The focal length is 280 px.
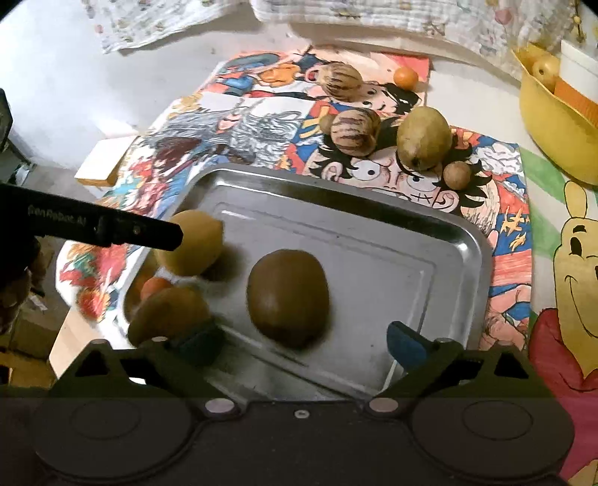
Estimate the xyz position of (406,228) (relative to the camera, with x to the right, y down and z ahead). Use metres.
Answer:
(0.089, -0.023, 0.225)

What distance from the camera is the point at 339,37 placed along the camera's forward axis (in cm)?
33.2

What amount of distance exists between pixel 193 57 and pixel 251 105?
0.309 m

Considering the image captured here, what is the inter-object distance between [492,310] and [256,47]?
0.543 m

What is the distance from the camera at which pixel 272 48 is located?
407 mm

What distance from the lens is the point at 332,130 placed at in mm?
255

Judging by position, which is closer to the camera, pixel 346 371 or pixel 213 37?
pixel 346 371

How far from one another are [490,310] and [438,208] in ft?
0.336

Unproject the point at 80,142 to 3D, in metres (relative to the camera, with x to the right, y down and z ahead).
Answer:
(-1.222, -0.624, 1.093)

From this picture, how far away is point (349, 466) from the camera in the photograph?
0.038 m

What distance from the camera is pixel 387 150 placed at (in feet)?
0.881

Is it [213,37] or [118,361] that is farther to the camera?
[213,37]

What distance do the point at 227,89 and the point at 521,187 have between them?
0.422 m

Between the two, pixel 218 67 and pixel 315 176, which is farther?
pixel 218 67

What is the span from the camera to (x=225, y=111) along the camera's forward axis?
0.352 m

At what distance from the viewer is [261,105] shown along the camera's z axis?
13.44 inches

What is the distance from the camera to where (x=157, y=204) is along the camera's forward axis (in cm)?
30.5
